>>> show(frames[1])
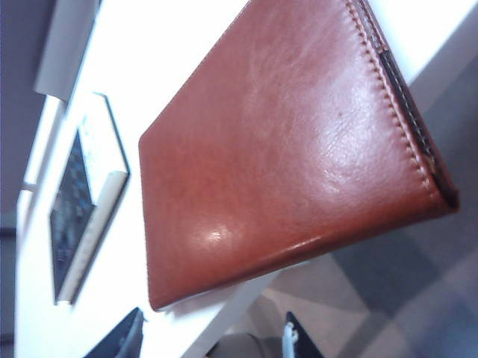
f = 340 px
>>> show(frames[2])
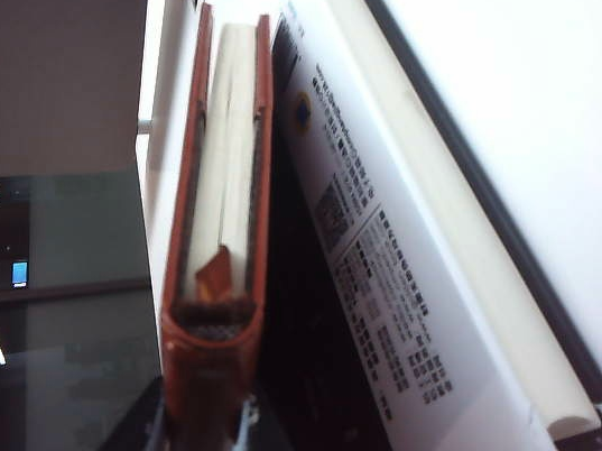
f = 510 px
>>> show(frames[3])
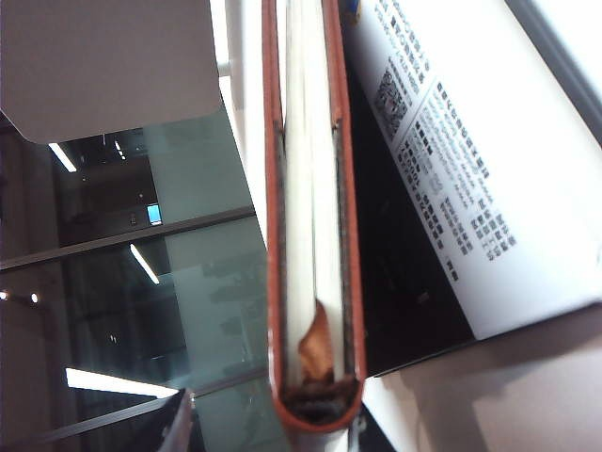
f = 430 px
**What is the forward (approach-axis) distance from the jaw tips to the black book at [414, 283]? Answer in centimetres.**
around 5.8 cm

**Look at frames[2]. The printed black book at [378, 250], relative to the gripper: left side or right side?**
right

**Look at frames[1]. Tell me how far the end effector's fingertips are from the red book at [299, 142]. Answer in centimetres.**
around 8.6 cm

